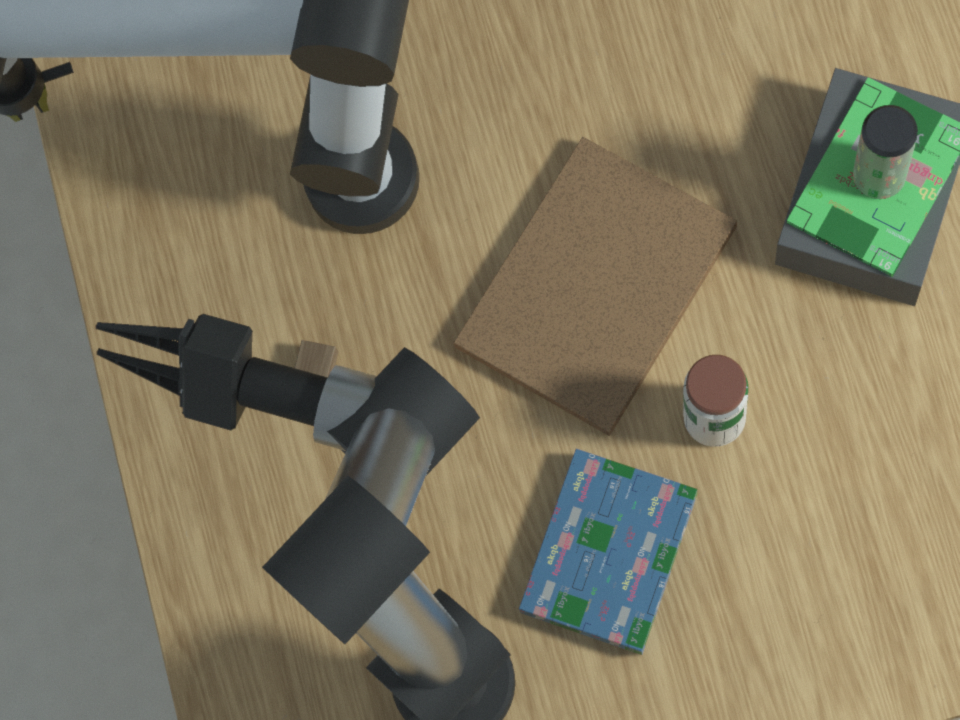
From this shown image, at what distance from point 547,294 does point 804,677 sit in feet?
1.531

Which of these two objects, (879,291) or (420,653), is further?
(879,291)

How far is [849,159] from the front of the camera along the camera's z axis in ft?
7.960

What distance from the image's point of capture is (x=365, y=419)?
6.778 feet

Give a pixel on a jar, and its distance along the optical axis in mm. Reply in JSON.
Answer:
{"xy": [715, 400], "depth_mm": 2309}

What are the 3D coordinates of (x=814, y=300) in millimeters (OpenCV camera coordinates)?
(344, -61, 2476)

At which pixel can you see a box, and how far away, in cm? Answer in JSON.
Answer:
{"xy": [595, 285], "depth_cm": 247.7}

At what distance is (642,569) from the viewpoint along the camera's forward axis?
239.3 cm

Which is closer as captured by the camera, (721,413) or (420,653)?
(420,653)

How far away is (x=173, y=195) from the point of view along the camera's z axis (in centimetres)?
256.5

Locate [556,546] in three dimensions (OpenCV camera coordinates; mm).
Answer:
(76, 186, 2406)

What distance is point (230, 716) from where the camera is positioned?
2.418 meters

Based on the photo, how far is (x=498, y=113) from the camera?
255.7cm

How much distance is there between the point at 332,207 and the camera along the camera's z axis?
8.231 ft

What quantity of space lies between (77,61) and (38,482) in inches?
37.36

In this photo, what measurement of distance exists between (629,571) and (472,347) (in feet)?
0.928

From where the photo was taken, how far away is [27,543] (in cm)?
337.9

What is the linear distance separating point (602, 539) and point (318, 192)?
1.545ft

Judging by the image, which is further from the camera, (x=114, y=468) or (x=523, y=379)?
(x=114, y=468)
